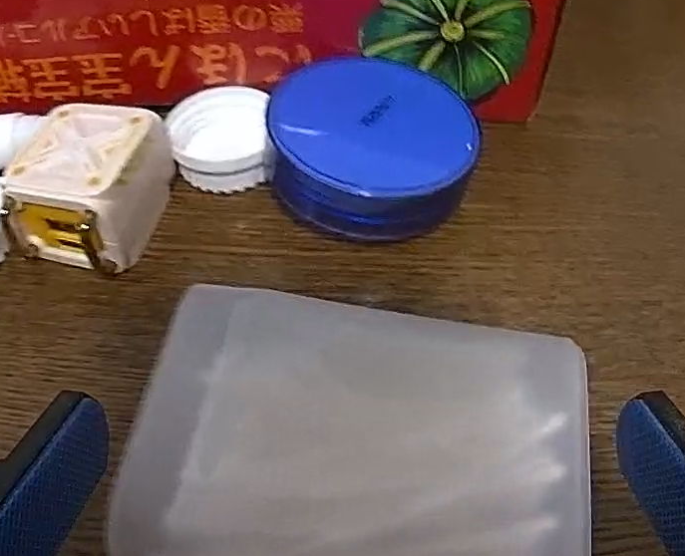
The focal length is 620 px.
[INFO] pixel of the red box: (174, 38)
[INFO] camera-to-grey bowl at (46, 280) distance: not in this picture
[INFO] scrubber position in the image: not in frame
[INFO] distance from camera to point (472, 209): 19.4 centimeters
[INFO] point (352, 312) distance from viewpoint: 12.3 centimeters
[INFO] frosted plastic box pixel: (364, 476)
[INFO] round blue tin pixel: (374, 147)
